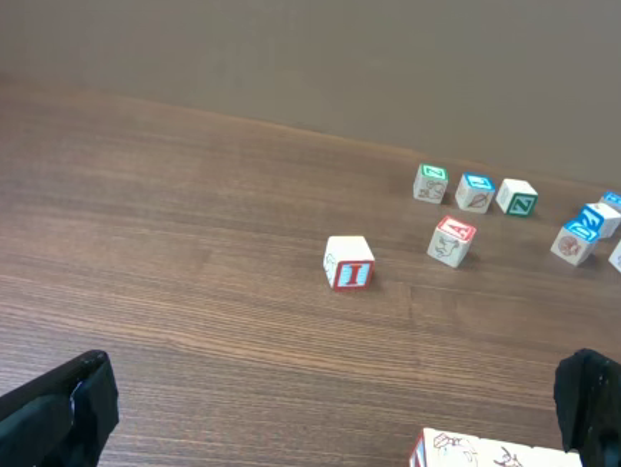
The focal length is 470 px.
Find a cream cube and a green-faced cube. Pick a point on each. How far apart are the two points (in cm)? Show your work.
Cream cube: pixel (452, 237), depth ~ 40.6 cm
Green-faced cube: pixel (517, 199), depth ~ 51.2 cm
Gap in the image plane ~ 10.2 cm
Depth gap = 51.2 - 40.6 = 10.6 cm
Total distance = sqrt(gap in the image plane**2 + depth gap**2) = sqrt(10.2**2 + 10.6**2) = 14.7 cm
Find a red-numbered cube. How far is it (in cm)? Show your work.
Position in the image: (348, 257)
Edge pixels: (349, 237), (349, 288)
Apparent size = 288 - 237 = 51 px
Real size ~ 4.0 cm
Depth = focal length * real size / apparent size = 470 * 4.0 / 51 = 36.9 cm
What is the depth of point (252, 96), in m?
0.599
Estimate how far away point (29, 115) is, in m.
0.508
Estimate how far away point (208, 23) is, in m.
0.555
